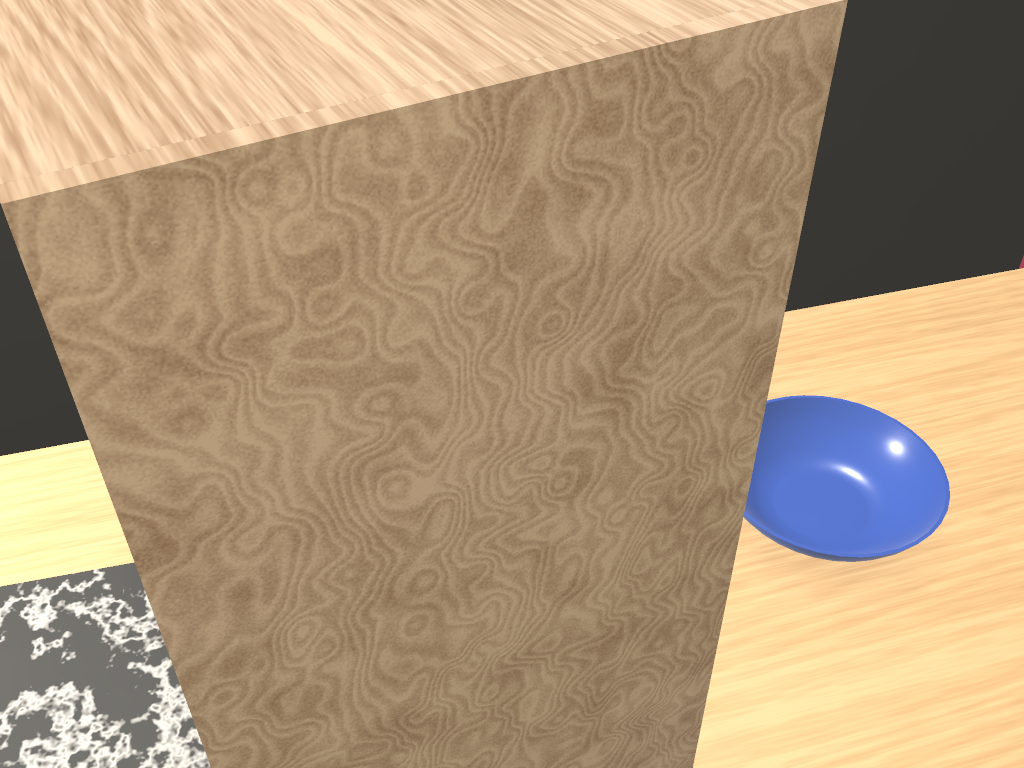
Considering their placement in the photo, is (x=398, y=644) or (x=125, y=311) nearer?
(x=125, y=311)

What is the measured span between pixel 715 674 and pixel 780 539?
11.3 centimetres

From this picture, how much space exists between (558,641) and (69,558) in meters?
0.518

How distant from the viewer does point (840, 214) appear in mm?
1255

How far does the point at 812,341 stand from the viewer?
1022 millimetres

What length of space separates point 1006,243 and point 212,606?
130.7 centimetres

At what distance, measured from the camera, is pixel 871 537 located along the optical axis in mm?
818

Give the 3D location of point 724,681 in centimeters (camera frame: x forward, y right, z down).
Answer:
(72.4, 15.0, 21.0)

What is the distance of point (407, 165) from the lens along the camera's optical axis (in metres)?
0.275

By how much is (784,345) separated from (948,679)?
1.264ft

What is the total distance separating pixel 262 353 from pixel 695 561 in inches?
10.26

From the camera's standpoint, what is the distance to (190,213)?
9.91 inches

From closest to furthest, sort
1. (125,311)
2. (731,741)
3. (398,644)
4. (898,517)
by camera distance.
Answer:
(125,311) → (398,644) → (731,741) → (898,517)

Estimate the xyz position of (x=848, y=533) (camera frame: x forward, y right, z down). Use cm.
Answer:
(82.3, 27.0, 12.0)

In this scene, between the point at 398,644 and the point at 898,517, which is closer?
the point at 398,644

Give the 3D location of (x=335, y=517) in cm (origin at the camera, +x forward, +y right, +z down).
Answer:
(33.8, -5.8, 4.4)

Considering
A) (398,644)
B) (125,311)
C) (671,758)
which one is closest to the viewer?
(125,311)

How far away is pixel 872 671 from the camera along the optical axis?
72.9 centimetres

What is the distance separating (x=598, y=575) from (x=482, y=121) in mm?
227

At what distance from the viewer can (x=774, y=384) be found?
3.188ft

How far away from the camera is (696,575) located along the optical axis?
19.04 inches

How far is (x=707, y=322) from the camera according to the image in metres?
0.379
